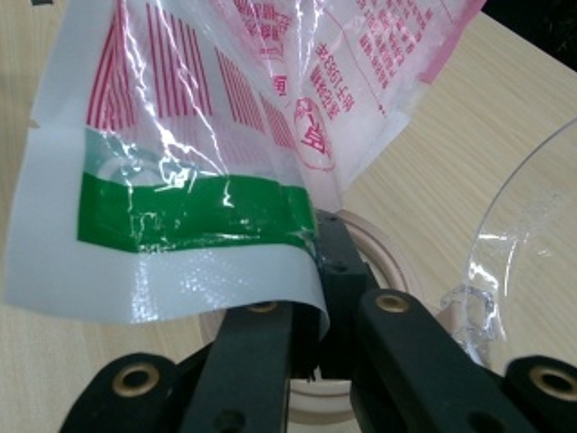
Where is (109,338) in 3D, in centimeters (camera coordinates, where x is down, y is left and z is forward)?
(6.6, 9.7, 20.4)

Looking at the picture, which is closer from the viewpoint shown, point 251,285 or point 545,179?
point 251,285

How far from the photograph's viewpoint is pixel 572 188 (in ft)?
0.395

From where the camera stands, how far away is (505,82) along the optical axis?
42.8 cm

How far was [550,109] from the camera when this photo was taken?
405 mm

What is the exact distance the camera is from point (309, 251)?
0.294 feet

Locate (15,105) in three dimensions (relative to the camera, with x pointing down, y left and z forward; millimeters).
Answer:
(-90, 222, 304)

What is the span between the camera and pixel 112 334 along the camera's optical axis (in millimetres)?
206

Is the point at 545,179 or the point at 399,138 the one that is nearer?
the point at 545,179

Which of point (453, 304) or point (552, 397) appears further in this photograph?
point (453, 304)

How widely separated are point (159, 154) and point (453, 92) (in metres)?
0.388

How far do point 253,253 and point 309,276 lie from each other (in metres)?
0.013

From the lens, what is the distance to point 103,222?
0.076 m

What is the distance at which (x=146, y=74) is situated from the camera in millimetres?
84

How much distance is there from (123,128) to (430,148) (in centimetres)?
30.4

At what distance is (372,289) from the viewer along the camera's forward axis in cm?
8.4

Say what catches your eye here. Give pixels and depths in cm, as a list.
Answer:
- green strip (195, 215): 8.2 cm

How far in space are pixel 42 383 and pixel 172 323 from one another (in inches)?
2.68
